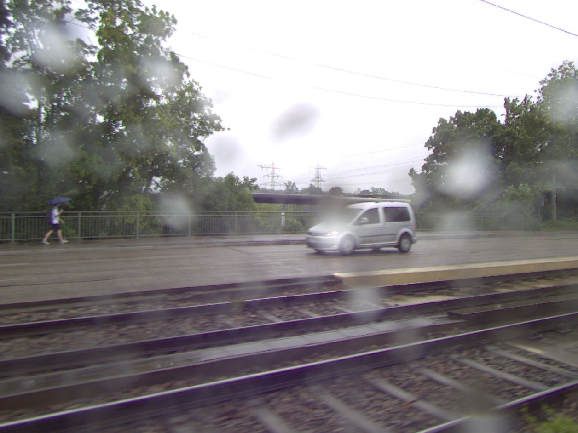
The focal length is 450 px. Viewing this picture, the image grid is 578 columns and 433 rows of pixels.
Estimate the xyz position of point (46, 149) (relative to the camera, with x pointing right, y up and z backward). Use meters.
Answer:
(-11.73, 3.11, -21.74)

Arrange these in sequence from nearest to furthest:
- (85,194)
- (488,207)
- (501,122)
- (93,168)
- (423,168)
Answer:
(93,168)
(85,194)
(488,207)
(501,122)
(423,168)

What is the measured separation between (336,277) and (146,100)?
20470 mm

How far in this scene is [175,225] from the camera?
25.6m

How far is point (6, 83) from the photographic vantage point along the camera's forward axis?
1740 cm

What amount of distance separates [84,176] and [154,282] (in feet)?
56.7

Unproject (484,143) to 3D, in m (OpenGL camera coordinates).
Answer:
(17.44, 6.27, -40.40)

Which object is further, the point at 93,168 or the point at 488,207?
the point at 488,207

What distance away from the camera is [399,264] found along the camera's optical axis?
38.6ft

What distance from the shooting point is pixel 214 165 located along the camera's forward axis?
29.3m

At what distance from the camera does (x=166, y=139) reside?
80.8ft

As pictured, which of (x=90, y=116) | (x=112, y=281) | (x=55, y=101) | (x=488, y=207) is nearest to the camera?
(x=112, y=281)

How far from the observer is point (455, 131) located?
42.5 metres

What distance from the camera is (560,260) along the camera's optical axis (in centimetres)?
1341

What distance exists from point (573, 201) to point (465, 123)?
13047 millimetres

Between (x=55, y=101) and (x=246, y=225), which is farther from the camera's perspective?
(x=246, y=225)

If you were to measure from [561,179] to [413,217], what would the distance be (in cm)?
2997

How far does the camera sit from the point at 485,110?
4259 centimetres

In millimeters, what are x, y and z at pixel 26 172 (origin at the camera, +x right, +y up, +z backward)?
(-10508, 1710, -18076)

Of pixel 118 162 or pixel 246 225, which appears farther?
pixel 246 225

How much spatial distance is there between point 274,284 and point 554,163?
37957 millimetres

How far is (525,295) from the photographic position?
8.85 m

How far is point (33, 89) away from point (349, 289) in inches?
681
